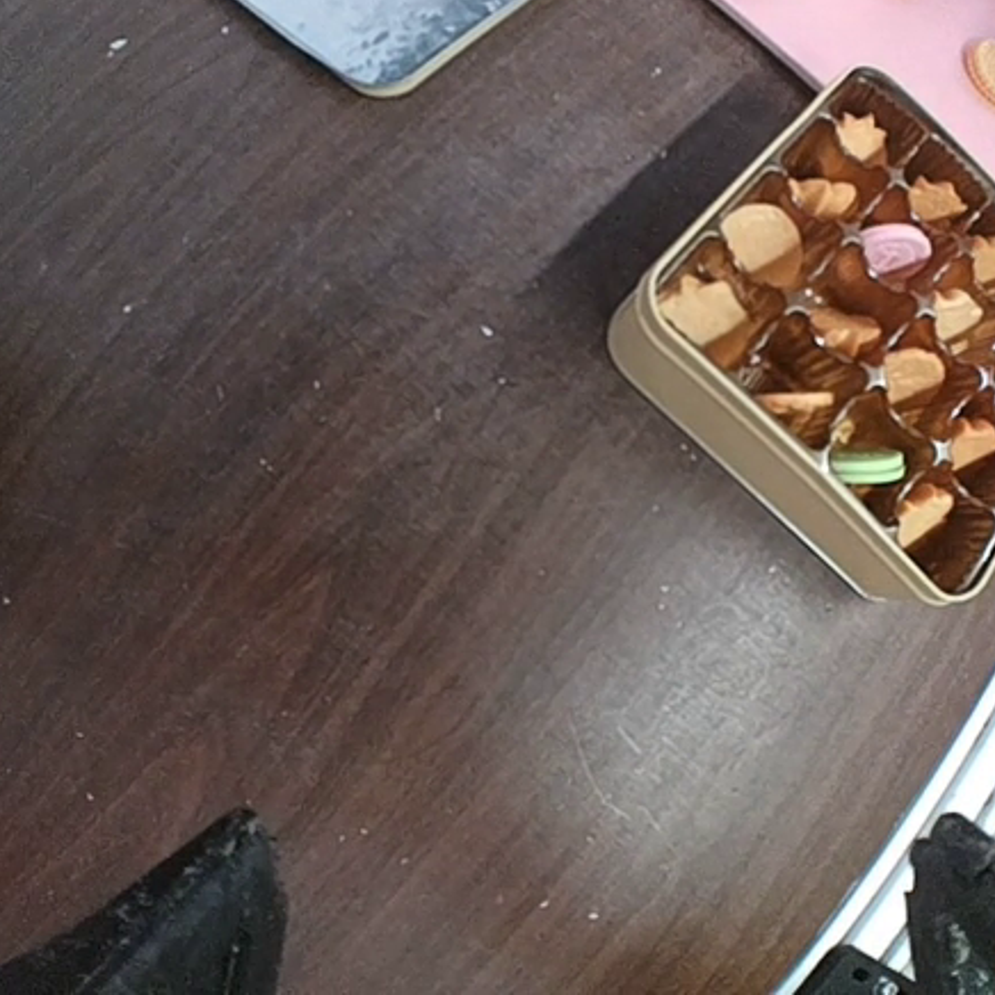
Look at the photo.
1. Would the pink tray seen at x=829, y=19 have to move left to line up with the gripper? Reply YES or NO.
YES
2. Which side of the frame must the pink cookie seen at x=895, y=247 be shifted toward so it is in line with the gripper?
left
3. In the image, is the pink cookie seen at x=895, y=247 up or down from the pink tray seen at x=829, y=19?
down
